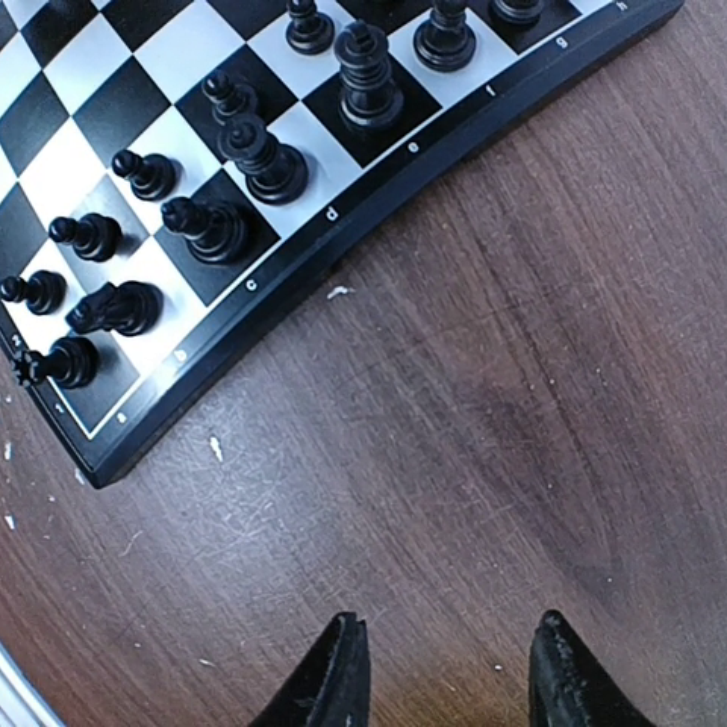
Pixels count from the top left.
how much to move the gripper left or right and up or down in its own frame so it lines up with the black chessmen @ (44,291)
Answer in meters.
left 0.133 / up 0.054
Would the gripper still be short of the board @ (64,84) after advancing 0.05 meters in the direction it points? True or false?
true
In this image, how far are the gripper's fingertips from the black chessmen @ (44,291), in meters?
0.159
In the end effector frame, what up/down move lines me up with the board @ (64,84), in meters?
up 0.126
